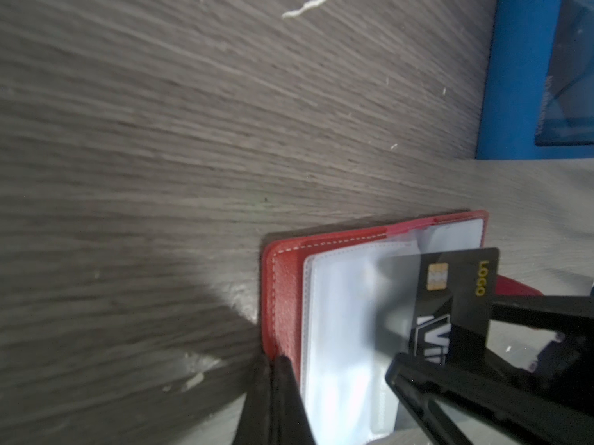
> If the hand keeps moving straight where it points, how far until the fingertips are level with the blue rack at (511, 81)?
1. 13 cm
2. 9 cm
2
> If the hand keeps moving straight where it points, how far until the fingertips are level with the black credit card at (454, 292)? Roughly is fine.
3 cm.
> Where does the blue rack at (511, 81) sit laterally compared with the fingertips?
1. right by 13 cm
2. left by 13 cm
1
